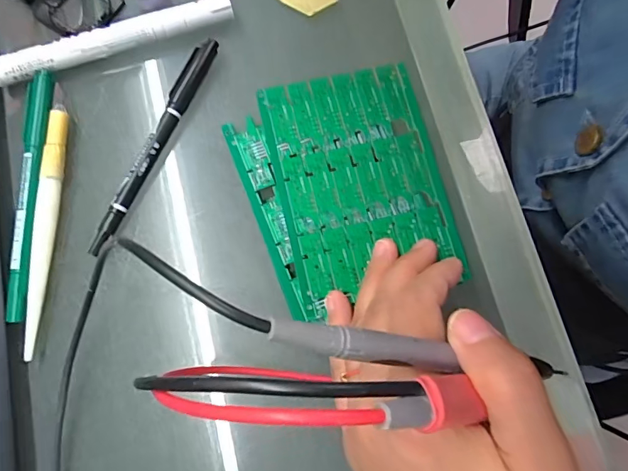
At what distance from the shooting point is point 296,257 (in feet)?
0.737

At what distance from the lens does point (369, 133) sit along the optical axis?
0.792 ft

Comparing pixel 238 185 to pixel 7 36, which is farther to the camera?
pixel 7 36

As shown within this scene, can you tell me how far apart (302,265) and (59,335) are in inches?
5.16

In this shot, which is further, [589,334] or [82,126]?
[589,334]

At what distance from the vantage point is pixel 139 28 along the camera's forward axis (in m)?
0.252

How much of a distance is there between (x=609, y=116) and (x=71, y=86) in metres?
0.305

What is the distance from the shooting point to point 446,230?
0.229 m

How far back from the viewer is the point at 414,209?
0.232m

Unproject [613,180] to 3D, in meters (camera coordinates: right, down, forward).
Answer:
(0.161, -0.030, 0.232)

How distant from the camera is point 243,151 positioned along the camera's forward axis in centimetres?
23.8

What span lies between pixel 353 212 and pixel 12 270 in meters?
0.179

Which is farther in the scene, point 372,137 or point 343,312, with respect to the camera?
point 372,137

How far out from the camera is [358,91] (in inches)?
9.71

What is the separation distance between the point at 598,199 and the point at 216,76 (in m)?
0.233

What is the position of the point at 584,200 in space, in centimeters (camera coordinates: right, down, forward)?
(15.7, -2.1, 25.0)

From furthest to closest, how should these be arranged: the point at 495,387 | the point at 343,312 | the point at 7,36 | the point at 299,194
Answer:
the point at 7,36 > the point at 299,194 > the point at 343,312 > the point at 495,387

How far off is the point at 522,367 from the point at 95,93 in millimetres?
263

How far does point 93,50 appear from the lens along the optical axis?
0.821 ft

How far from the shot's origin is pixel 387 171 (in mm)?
236

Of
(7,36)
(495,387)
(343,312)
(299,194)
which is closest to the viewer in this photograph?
(495,387)

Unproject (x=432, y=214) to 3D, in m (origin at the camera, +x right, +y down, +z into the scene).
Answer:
(0.063, -0.011, 0.231)

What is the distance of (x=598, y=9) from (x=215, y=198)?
0.750ft
